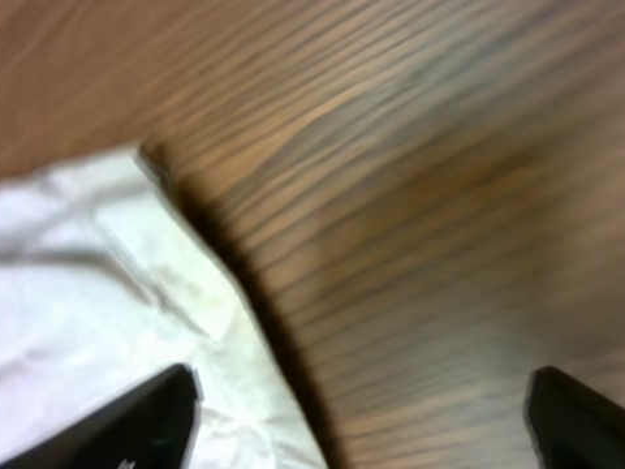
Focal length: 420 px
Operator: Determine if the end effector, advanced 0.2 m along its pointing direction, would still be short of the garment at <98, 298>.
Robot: no
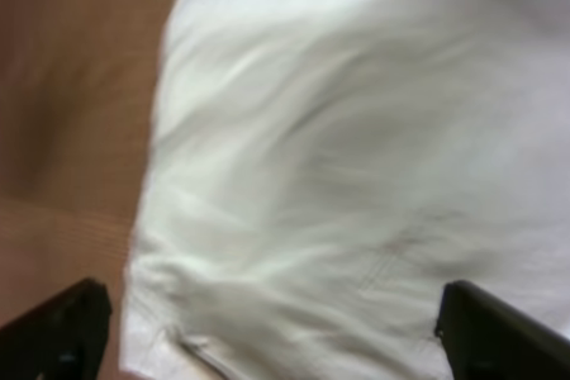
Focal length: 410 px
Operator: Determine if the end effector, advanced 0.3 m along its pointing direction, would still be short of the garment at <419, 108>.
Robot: no
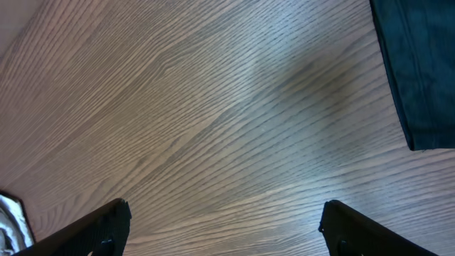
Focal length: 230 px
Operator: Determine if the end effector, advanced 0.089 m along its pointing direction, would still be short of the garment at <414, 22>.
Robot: yes
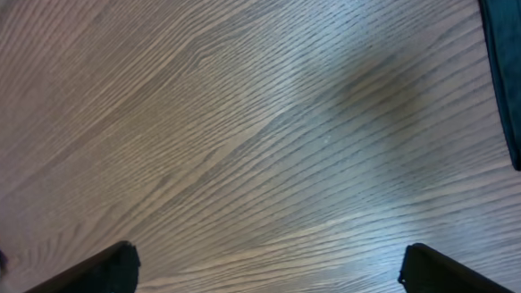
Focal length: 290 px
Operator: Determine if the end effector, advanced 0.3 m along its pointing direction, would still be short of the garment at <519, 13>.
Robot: no
